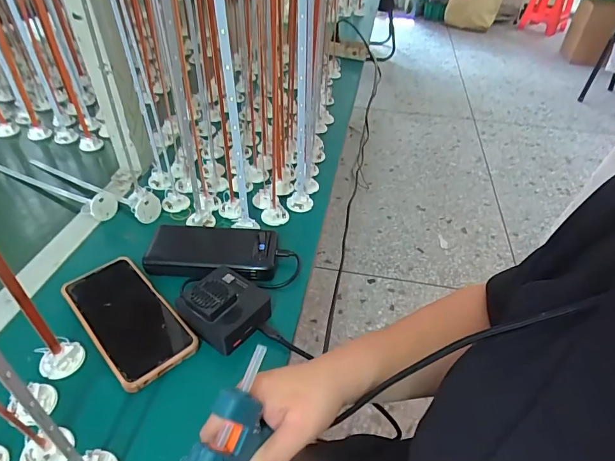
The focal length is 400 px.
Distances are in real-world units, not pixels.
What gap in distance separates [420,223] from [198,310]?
1.44 m

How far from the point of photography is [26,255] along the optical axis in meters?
0.86

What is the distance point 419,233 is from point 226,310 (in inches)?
53.64

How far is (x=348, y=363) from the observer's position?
1.123 feet

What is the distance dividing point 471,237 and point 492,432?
5.057ft

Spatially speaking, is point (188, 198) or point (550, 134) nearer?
point (188, 198)

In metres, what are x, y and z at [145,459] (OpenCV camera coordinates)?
(-0.135, 0.192, 0.337)

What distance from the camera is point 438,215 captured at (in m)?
1.75

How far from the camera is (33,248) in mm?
853

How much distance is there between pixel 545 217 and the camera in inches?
67.94

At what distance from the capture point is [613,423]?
16.9 centimetres

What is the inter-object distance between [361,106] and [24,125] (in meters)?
1.94

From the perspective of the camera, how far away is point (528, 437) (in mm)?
190

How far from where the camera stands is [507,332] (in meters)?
0.24

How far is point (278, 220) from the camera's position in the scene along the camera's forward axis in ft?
1.86

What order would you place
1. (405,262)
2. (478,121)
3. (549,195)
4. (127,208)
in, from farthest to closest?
1. (478,121)
2. (549,195)
3. (405,262)
4. (127,208)

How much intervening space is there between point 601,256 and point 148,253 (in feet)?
1.43

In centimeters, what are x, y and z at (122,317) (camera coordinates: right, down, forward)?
(-19.5, 9.2, 42.8)

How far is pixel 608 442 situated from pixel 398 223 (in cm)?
157.6

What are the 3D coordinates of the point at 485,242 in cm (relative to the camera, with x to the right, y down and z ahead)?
(72.5, 4.8, 163.3)

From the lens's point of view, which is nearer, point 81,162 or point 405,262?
point 81,162

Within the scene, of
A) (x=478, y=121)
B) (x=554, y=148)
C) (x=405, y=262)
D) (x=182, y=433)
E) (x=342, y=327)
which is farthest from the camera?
(x=478, y=121)

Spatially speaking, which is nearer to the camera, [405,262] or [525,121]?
[405,262]
